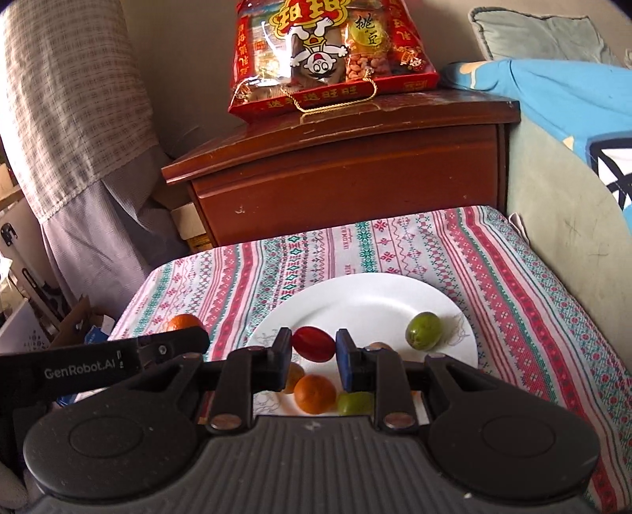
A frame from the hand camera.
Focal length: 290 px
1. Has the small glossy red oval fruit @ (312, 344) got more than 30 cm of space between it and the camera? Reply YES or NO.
NO.
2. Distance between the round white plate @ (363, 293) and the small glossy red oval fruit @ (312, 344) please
17.2 cm.
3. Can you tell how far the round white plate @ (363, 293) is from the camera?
29.8 cm.
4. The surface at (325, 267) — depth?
36.0 cm.
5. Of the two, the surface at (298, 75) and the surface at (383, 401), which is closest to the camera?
The surface at (383, 401).
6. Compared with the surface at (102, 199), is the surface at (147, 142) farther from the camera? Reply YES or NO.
YES.
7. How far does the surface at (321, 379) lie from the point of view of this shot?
20.5 cm.
